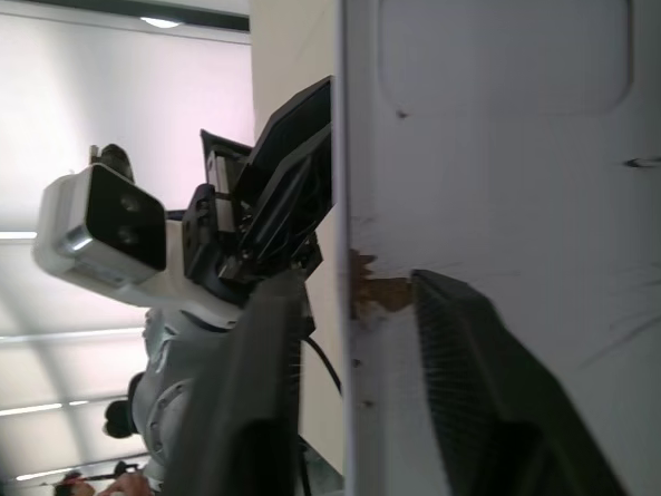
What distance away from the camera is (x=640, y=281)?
113 millimetres

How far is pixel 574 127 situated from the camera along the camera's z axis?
0.376 ft

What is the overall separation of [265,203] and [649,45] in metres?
0.12

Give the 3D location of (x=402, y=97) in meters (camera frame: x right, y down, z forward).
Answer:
(0.018, -0.037, 0.108)

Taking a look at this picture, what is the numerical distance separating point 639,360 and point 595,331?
0.02 metres

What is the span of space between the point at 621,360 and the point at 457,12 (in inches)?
3.80

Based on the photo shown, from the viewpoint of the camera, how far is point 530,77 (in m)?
0.11

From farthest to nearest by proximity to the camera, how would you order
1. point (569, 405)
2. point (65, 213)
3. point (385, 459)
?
point (65, 213)
point (385, 459)
point (569, 405)

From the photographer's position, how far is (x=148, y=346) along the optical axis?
254 millimetres

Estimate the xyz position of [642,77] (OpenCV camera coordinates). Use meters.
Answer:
(0.080, -0.044, 0.114)

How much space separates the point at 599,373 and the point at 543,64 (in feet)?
0.26

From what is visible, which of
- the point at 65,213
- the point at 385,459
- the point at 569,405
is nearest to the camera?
the point at 569,405

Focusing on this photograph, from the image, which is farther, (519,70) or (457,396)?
(519,70)

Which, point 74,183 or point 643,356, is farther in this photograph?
point 74,183

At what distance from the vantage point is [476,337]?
7.1 centimetres

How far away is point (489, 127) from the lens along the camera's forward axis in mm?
113

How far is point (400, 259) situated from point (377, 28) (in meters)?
0.06

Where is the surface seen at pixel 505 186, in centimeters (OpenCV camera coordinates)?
(4.4, -1.5, 11.0)

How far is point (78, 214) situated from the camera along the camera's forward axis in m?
0.15

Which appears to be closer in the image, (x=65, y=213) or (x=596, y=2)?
(x=596, y=2)

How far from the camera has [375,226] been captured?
4.06 inches

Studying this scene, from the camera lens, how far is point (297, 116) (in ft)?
0.51

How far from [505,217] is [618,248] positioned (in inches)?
1.25
